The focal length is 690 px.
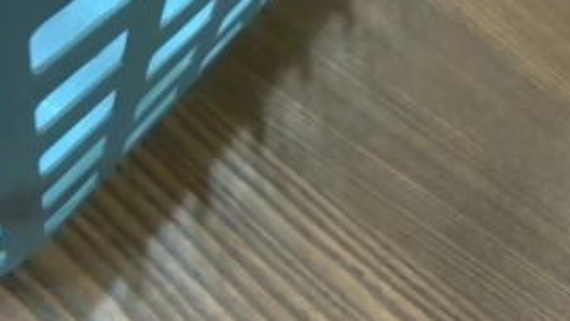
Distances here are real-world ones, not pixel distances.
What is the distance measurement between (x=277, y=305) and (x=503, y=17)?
0.609 ft

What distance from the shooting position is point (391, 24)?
31.2 cm

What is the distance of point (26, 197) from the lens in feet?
0.529

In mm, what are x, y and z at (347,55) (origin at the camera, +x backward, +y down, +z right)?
(-299, -46, 28)

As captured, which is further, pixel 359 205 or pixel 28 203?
pixel 359 205

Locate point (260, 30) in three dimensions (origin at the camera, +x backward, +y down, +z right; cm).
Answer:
(-29.5, -5.5, -0.9)

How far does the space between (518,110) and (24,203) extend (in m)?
0.220

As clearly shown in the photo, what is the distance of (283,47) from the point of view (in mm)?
293

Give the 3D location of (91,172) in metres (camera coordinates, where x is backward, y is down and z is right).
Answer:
(-0.202, 0.003, -0.053)

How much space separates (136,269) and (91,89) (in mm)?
111

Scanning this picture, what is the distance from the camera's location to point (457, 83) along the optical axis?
30.5 centimetres

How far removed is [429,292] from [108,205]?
0.395ft

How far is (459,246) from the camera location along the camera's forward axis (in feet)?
0.881

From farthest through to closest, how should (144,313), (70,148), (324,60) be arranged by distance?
(324,60)
(144,313)
(70,148)

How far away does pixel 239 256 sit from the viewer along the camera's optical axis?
249 mm

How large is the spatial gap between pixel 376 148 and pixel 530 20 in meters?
0.122

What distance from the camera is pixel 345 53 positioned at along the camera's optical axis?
29.9 centimetres

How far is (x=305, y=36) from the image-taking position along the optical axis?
11.75 inches

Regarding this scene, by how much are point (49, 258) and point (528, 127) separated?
20.4cm

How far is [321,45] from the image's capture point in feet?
0.978

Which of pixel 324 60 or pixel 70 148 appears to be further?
pixel 324 60

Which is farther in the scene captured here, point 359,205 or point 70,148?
point 359,205

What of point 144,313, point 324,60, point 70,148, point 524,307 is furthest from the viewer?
point 324,60
